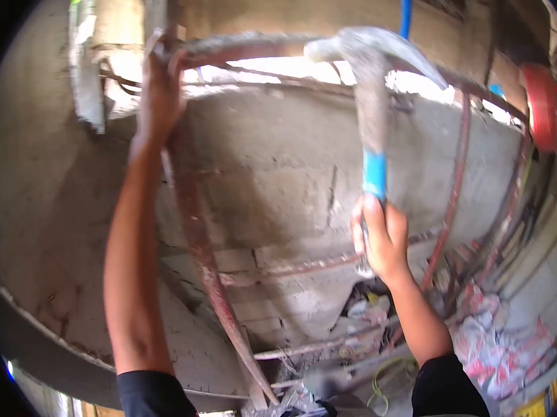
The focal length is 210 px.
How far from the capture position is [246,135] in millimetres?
339

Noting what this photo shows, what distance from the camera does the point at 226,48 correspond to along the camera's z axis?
21.9 centimetres

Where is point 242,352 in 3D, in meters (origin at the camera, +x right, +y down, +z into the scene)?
(-0.111, 0.414, 0.511)

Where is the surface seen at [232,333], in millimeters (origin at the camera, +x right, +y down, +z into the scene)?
(-120, 311, 460)

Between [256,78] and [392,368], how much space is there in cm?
155.4

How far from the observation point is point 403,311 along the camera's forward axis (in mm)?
248

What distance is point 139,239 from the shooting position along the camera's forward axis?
0.620 feet

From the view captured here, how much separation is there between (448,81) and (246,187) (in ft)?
1.56

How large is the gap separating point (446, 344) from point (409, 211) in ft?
1.30

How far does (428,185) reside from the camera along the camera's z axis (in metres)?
0.47

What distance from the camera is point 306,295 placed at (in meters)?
0.74

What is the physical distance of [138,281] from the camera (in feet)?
0.57

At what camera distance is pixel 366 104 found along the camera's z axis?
15.6cm

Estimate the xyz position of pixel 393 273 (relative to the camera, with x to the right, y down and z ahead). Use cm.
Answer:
(13.9, 8.0, 22.5)

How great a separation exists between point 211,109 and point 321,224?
35.4 centimetres

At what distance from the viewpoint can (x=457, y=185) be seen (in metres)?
0.39

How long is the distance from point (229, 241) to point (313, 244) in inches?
8.59
